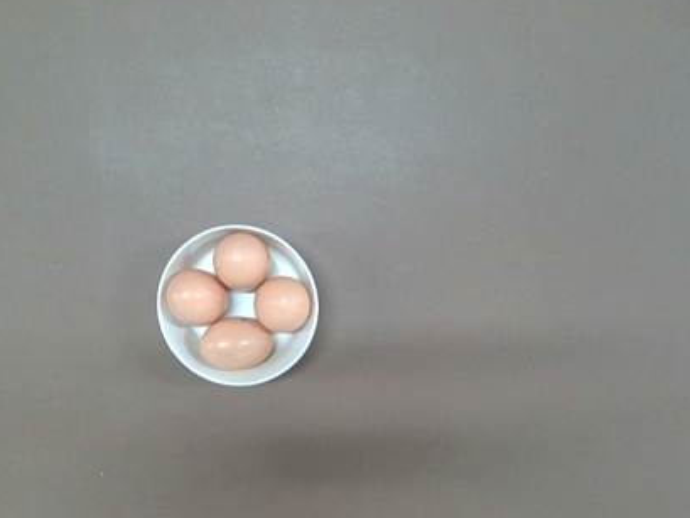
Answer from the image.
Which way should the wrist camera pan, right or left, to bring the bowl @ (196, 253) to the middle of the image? left
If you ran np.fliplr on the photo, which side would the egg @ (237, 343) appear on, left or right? right
